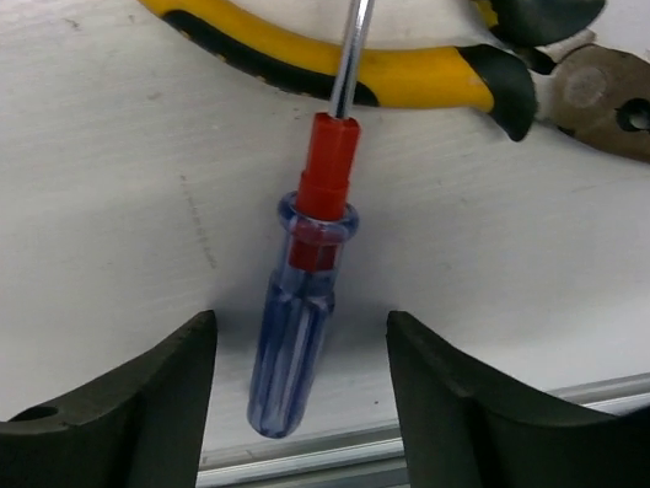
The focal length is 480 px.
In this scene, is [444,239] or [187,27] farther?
[444,239]

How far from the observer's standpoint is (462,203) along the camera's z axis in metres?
0.135

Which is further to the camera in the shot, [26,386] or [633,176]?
[26,386]

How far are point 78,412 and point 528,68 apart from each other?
0.376 feet

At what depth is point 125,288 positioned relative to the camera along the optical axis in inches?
5.58

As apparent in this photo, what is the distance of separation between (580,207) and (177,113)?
0.112 m

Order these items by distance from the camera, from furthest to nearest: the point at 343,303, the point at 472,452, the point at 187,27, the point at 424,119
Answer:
the point at 343,303
the point at 424,119
the point at 187,27
the point at 472,452

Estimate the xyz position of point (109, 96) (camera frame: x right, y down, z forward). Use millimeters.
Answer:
(-54, -37, 118)

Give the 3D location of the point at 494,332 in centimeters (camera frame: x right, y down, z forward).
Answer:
(5.4, 2.8, 15.4)

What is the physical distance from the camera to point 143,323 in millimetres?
147

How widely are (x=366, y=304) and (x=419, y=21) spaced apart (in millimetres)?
78

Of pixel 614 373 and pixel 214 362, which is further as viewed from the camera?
pixel 614 373

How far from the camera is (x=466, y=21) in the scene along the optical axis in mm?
114

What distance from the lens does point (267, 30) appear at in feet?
0.342

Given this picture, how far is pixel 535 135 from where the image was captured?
12.7 centimetres

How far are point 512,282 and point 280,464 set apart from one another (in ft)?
0.345

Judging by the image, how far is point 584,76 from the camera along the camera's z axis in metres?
0.112

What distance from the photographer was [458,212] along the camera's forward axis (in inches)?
5.35

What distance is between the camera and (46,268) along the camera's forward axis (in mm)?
138

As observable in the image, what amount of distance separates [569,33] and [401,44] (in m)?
0.036

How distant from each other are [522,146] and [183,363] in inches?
3.98

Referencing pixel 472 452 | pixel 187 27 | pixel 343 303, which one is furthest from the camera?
pixel 343 303

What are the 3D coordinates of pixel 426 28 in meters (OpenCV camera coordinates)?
(0.024, -0.051, 0.115)
